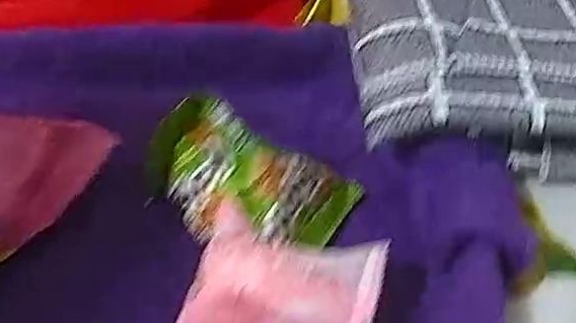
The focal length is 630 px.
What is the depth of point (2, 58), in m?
0.347
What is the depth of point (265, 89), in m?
0.321
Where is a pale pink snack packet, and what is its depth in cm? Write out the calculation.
Position in the image: (282, 307)
Edges: (200, 266), (371, 321)
Size in the image = √((371 − 200)² + (321 − 266)²) = 180 px
Actual size ≈ 6.3 cm
Distance from the camera = focal length × actual size ÷ size in the image = 630 × 6.3 ÷ 180 = 22.1 cm
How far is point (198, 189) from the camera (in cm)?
24.7
